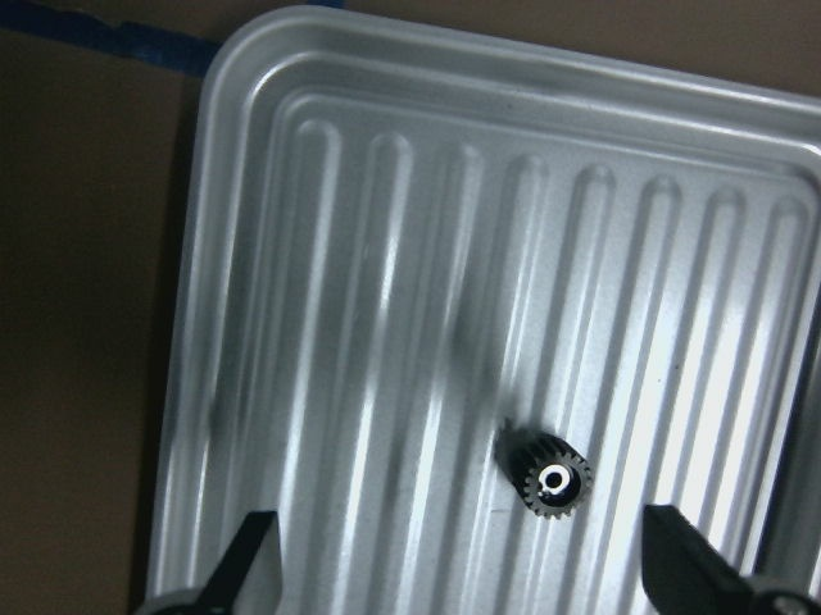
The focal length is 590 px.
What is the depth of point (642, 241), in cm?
17.6
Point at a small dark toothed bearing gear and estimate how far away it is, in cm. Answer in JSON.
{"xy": [552, 477], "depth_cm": 17.4}
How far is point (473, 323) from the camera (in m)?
0.17
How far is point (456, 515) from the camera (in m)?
0.18
